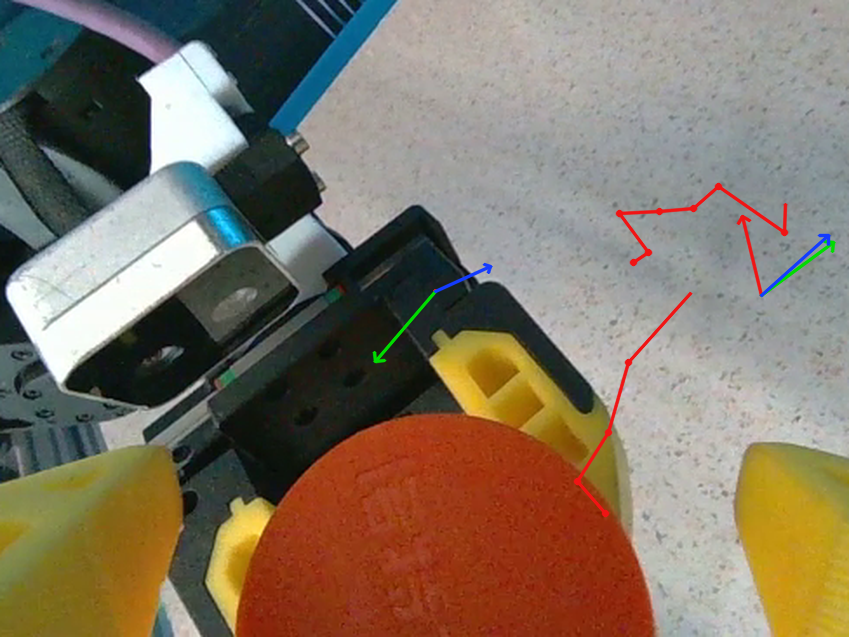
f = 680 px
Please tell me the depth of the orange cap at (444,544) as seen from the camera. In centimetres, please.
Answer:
8.3 centimeters
